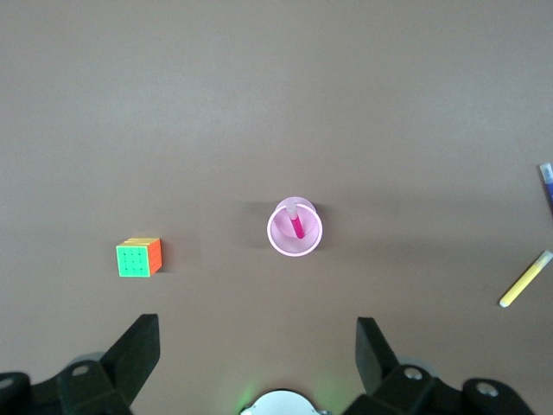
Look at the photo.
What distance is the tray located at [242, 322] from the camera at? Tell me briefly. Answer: The camera can't see the tray from here.
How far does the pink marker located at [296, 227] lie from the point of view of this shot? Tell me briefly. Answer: The depth is 60.1 centimeters.
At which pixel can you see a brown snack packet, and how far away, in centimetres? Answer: I can't tell, because I don't see any brown snack packet.
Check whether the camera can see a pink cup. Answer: Yep
